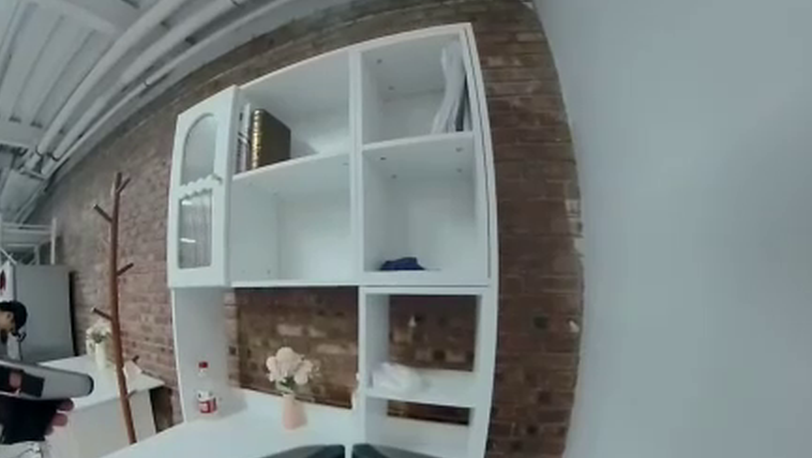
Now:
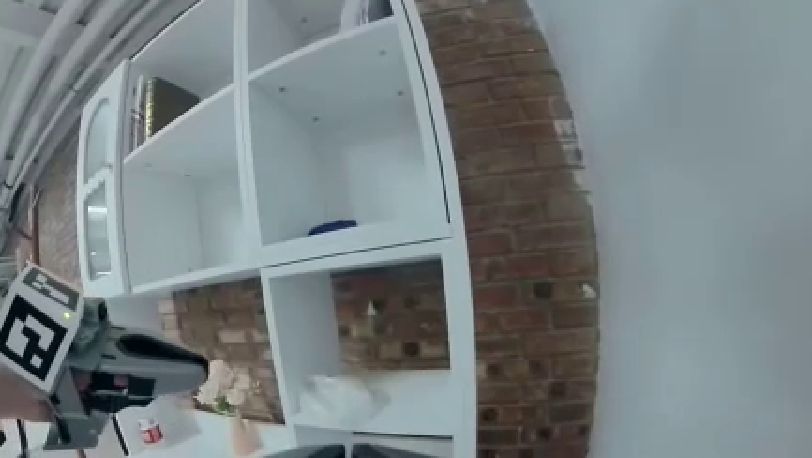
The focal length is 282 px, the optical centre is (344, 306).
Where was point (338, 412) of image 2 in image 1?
[403, 389]
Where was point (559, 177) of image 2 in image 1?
[564, 242]
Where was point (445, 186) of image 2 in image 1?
[489, 248]
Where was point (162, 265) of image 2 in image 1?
[251, 267]
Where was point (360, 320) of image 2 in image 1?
[403, 328]
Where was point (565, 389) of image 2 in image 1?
[550, 397]
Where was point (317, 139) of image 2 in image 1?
[391, 190]
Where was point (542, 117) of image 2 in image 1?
[558, 195]
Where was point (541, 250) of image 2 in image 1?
[542, 293]
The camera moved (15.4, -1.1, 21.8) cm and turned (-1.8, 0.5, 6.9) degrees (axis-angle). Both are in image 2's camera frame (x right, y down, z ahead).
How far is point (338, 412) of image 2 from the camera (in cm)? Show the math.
Same point in image 1: (403, 389)
Lens distortion: small
Without the rotation = (403, 389) rotated by (1.8, -0.5, -6.9) degrees = (409, 372)
Shift in x = 409 − 338 = 71 px
Pixels from centre = 409 − 344 = 65 px
Depth = (focal length × move right − pixels from centre × move ahead) ÷ shift = (282 × 15.4 − 65 × 21.8) ÷ 71 = (4342.8 − 1417) ÷ 71 = 2925.8 ÷ 71 = 41.2 cm
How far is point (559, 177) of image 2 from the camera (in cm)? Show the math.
Same point in image 1: (564, 242)
Lens distortion: too large to triangulate
Depth ≈ 50.2 cm
